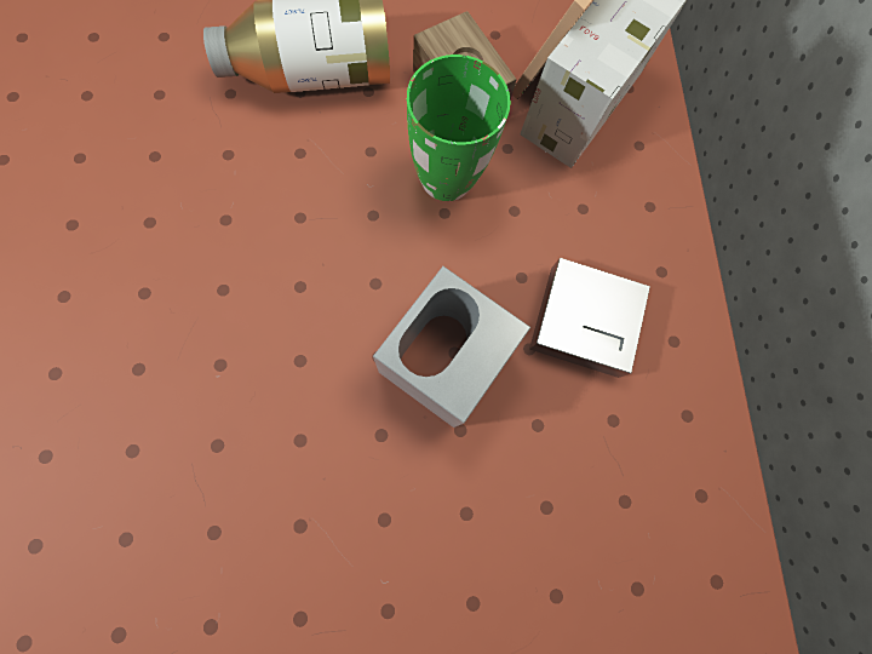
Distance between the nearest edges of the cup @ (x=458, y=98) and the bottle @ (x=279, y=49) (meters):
0.049
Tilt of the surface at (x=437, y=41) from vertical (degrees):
90
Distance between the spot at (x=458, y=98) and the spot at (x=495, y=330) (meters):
0.153
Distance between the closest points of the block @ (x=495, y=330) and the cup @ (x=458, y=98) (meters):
0.061
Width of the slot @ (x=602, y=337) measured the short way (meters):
0.009
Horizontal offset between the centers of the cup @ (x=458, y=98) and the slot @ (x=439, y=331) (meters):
0.127
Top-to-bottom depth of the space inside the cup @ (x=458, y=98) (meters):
0.081
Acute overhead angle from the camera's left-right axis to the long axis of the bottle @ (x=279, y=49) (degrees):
9
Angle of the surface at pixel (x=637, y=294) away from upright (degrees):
90
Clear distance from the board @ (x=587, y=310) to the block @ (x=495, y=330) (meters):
0.014
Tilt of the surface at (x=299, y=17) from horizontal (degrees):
9
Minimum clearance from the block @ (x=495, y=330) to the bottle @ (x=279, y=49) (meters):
0.155
